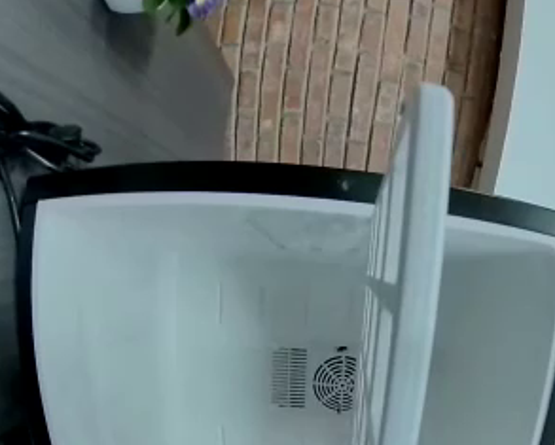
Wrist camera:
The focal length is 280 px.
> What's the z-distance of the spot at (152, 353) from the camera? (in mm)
355 mm, roughly.
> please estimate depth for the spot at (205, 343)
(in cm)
Estimated at 38.3 cm.
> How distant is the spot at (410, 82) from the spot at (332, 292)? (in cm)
Looks like 62.3 cm.
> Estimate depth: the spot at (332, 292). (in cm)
I'd say 36.9 cm.
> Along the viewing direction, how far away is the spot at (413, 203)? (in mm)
Roughly 63 mm.
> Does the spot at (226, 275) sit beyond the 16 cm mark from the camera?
yes
